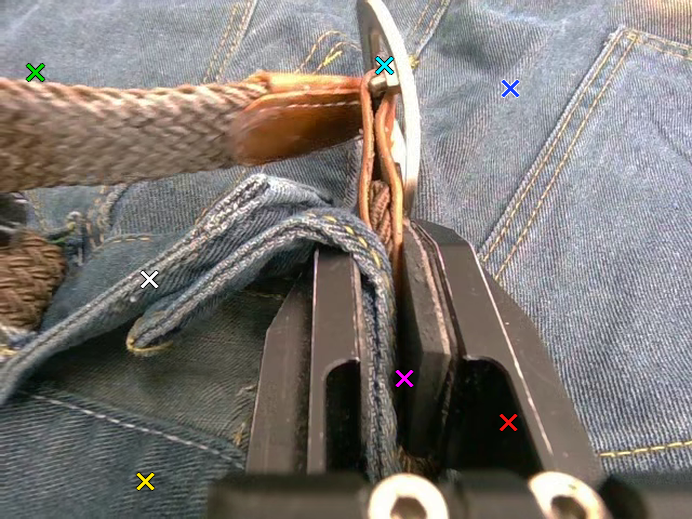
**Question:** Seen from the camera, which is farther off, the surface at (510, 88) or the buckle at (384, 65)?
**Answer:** the surface at (510, 88)

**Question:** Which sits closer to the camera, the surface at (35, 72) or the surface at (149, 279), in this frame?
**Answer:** the surface at (149, 279)

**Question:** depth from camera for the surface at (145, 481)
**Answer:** 8.2 centimeters

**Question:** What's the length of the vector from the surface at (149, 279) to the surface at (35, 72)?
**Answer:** 15.5 centimeters

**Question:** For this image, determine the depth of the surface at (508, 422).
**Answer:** 5.6 centimeters

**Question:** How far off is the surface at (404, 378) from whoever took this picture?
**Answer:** 6.6 centimeters

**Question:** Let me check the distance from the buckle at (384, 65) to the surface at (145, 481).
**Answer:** 9.5 centimeters

